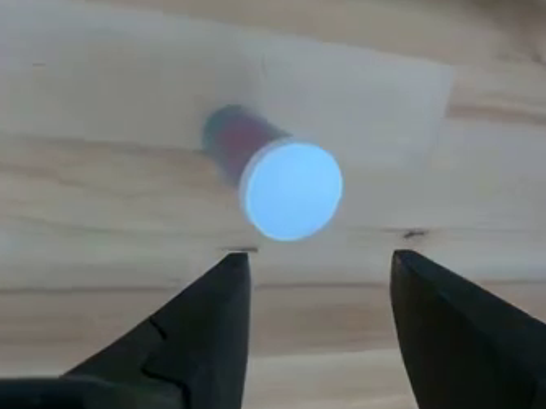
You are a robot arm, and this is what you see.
[request] Where along the depth axis is point (165, 5), counting from the camera? Roughly is fine.
[reply] Roughly 166mm.
[request] the depth at point (507, 106)? Roughly is fine.
[reply] Somewhere near 223mm.
[request] Estimate the distance from the camera to point (64, 255). Roughly is fine.
[reply] Its depth is about 183mm.
[request] How far from the camera would you say point (199, 5) is? Roughly is fine.
[reply] Roughly 169mm from the viewpoint.
